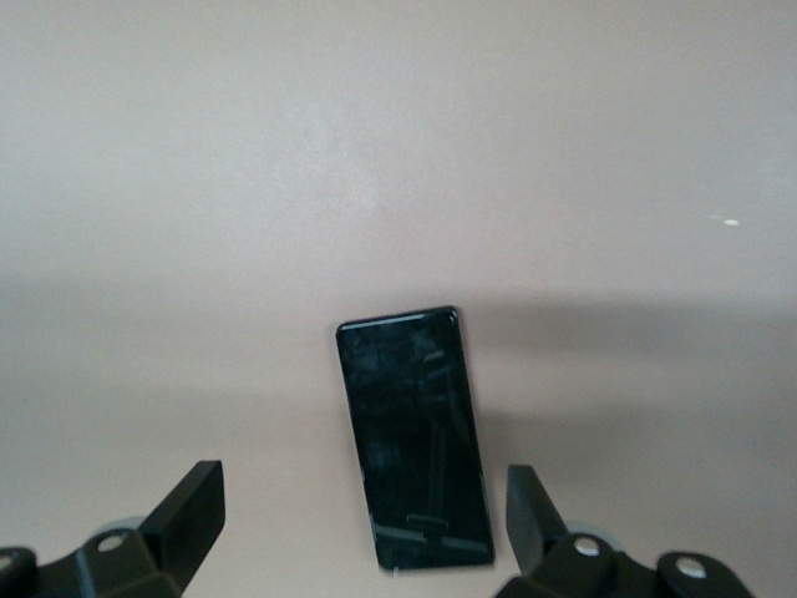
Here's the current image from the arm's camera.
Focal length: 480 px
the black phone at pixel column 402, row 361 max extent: 0.158 m
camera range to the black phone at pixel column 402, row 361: 0.279 m
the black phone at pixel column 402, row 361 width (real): 0.070 m
